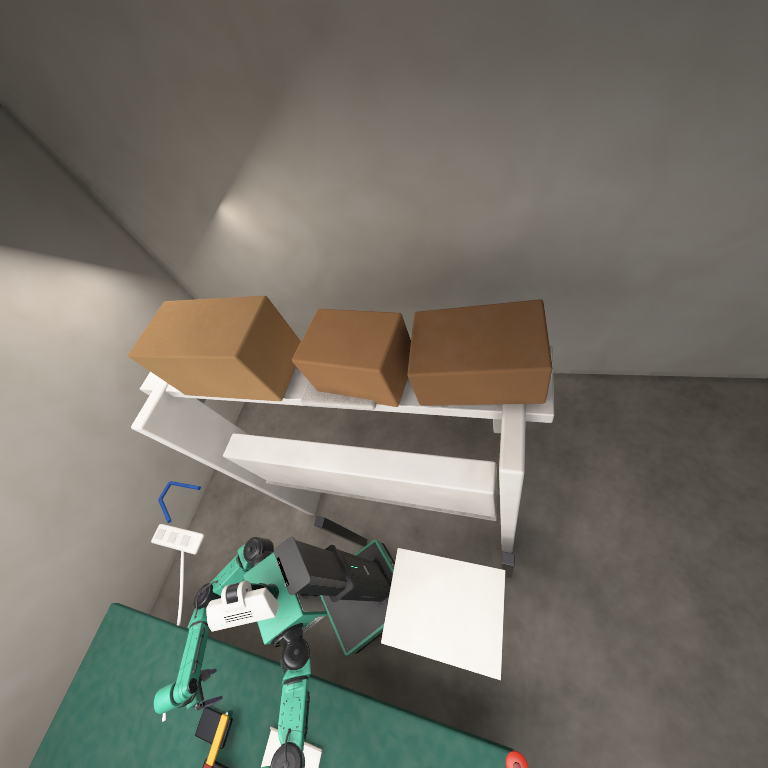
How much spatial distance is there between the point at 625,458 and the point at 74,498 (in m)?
3.275

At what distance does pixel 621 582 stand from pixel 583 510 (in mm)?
381

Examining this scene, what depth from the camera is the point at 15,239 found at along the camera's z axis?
1.751 meters

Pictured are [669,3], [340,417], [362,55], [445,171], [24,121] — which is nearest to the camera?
[669,3]

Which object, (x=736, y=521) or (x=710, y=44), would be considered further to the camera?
(x=736, y=521)

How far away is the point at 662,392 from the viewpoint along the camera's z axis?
90.88 inches

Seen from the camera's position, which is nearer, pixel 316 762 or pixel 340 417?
pixel 316 762

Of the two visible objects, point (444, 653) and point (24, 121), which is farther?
point (24, 121)

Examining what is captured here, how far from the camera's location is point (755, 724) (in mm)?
1501

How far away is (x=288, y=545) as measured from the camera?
1.216m

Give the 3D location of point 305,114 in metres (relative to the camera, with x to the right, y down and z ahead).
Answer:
(-0.321, -1.102, 1.442)

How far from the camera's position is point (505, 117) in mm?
1308

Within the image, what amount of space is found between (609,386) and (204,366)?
249.6cm

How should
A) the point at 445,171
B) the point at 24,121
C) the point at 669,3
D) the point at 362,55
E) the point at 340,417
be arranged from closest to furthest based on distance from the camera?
the point at 669,3 < the point at 362,55 < the point at 445,171 < the point at 24,121 < the point at 340,417

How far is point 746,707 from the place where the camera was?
1.531m

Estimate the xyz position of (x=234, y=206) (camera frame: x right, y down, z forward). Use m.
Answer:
(-0.809, -0.961, 1.909)

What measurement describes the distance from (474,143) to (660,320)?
1.442 meters

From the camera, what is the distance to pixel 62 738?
60.52 inches

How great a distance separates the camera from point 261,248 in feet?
7.000

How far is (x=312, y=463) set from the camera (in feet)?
4.821

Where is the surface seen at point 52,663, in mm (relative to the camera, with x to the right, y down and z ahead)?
(-1845, 1555, 1963)

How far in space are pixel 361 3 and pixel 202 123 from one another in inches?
33.58

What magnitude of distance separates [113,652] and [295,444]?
1353 millimetres
